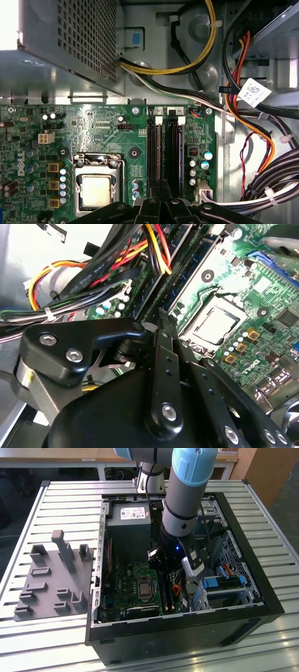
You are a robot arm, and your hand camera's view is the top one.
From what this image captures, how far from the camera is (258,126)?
164mm

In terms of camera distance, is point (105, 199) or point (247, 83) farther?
point (105, 199)

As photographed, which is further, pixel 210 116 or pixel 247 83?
pixel 210 116

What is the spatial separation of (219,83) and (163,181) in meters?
0.113

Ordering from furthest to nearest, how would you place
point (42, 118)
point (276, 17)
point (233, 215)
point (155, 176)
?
point (42, 118) → point (155, 176) → point (276, 17) → point (233, 215)

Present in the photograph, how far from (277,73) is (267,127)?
5.5 cm

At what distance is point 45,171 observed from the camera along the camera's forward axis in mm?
195

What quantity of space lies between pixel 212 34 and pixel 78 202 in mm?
200

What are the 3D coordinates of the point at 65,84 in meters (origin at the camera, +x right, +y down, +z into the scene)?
(-0.050, -0.017, 0.113)

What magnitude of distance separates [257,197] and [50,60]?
0.480 feet

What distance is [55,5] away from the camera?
0.067 m

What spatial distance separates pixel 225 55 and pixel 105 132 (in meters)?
0.130

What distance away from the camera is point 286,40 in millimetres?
142

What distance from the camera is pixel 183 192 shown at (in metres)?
0.175

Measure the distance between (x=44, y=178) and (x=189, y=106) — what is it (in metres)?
0.168

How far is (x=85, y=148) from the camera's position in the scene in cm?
19.3

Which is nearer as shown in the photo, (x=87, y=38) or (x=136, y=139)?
(x=87, y=38)

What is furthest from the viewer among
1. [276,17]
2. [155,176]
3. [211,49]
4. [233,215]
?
[155,176]

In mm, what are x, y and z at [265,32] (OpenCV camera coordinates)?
(81, -56, 132)

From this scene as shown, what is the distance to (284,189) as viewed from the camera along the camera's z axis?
0.395ft

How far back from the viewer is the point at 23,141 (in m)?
0.197

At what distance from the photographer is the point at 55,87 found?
0.131 metres

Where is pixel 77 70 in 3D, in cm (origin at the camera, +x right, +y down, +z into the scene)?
(-3.3, -1.9, 8.7)
